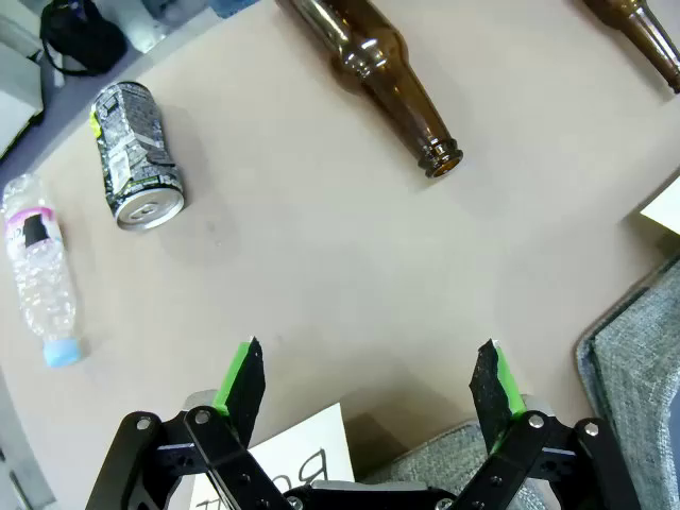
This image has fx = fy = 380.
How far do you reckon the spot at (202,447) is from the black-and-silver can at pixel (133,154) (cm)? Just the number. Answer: 22.6
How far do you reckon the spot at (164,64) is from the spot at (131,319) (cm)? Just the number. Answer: 22.9
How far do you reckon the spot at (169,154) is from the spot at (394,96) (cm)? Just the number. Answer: 17.7
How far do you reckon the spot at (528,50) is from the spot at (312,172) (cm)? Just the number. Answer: 20.0
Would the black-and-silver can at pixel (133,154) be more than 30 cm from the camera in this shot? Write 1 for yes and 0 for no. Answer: 0
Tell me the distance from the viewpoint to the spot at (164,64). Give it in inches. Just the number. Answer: 11.3
